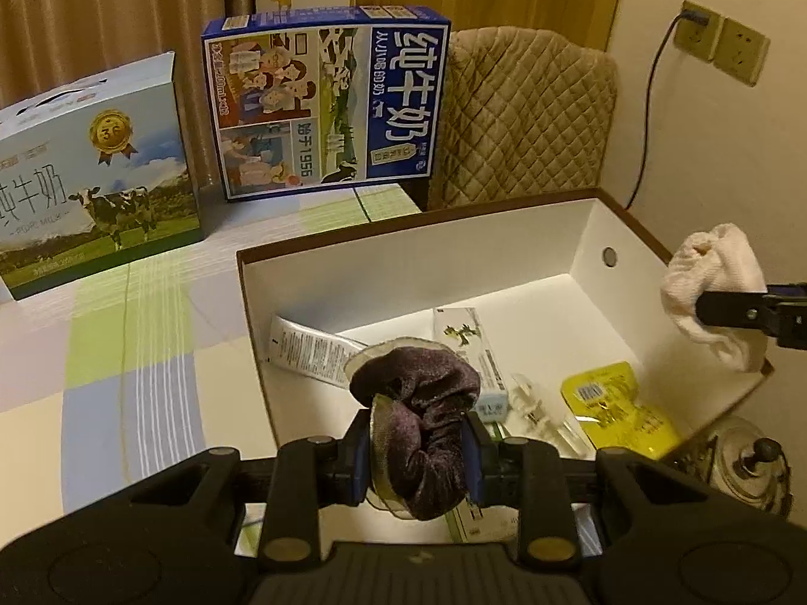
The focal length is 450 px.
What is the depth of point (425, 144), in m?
0.554
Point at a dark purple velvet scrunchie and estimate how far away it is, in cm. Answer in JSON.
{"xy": [430, 385], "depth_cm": 14.4}
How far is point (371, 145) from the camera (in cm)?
53.3
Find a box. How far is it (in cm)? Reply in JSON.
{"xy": [319, 95], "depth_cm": 46.2}
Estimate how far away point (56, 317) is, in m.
0.378
